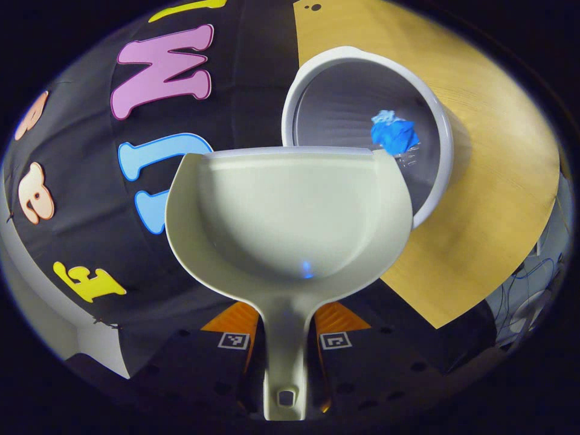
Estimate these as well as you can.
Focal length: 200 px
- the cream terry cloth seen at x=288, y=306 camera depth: not in view
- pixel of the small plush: no small plush visible
- the spot at x=225, y=165 observed depth: 14.8 cm
